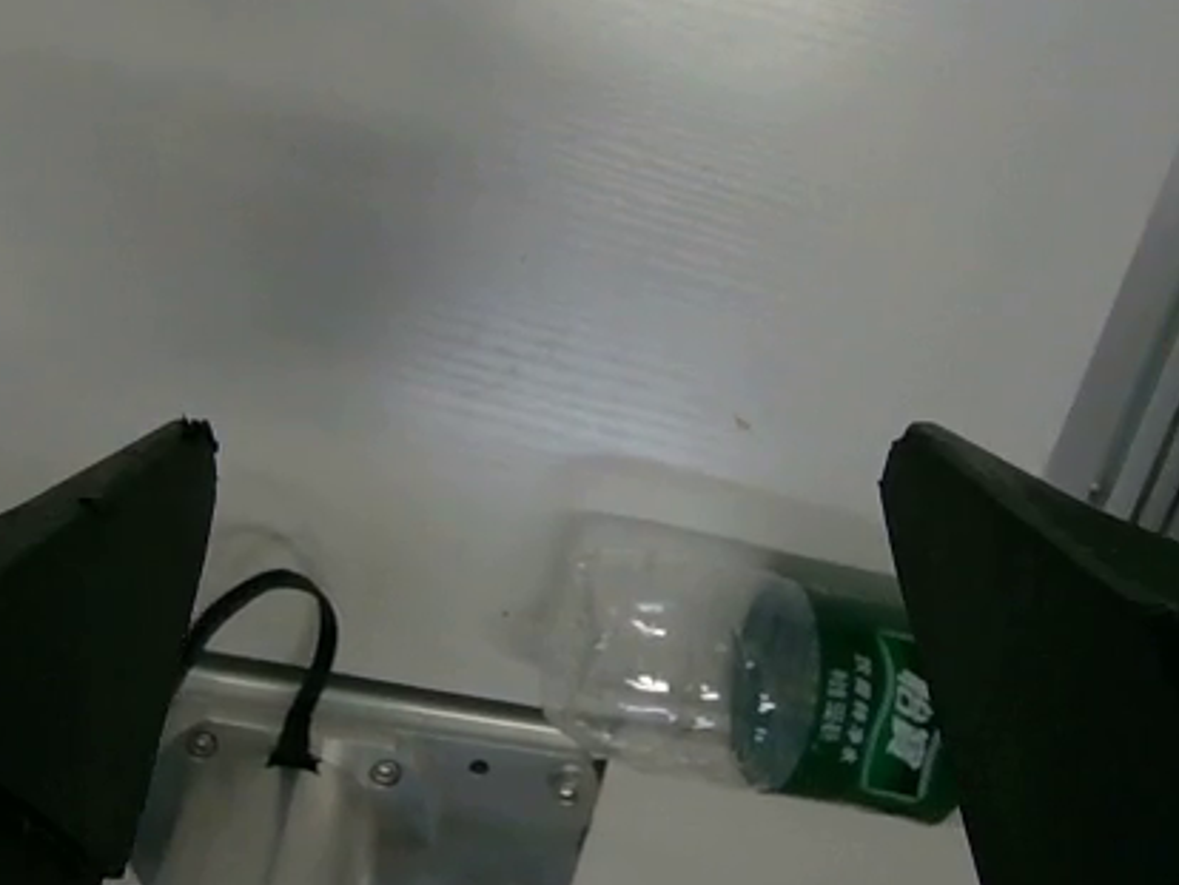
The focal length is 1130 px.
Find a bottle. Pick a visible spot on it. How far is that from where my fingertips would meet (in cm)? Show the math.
Where the fingertips would meet: at (546, 447), depth ~ 14.9 cm
Bottle: at (690, 661), depth ~ 37.7 cm
Ahead = object depth - fingertip depth = 37.7 - 14.9 = 22.8 cm
Right of the fingertips ~ 4.4 cm
Down from the fingertips ~ 10.6 cm
Total distance = sqrt(ahead**2 + right**2 + down**2) = sqrt(22.8**2 + 4.4**2 + 10.6**2) = 25.5 cm
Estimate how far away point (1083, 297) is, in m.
0.351
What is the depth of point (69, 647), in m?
0.104
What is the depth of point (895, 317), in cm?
34.6
